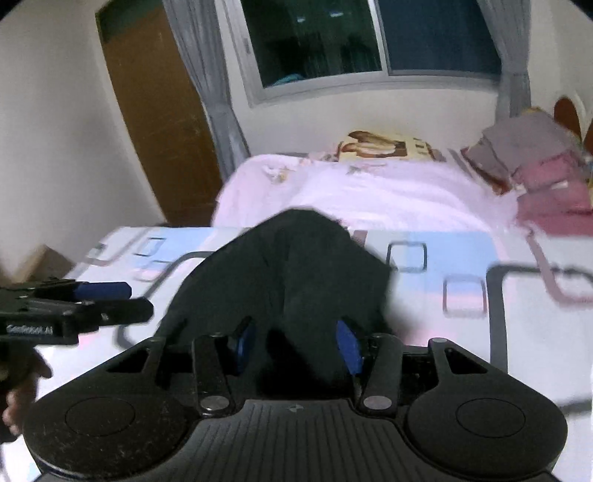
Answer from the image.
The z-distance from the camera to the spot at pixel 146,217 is 90.4 inches.
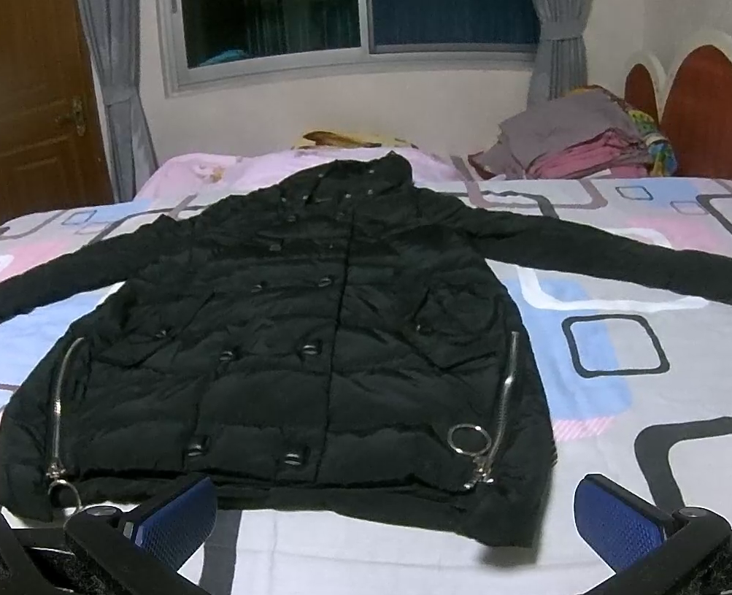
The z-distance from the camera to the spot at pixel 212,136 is 90.5 inches.
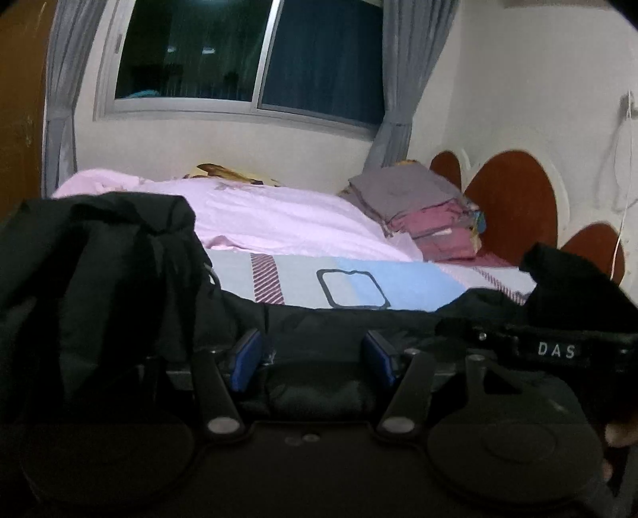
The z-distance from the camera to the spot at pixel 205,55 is 46.6 inches.
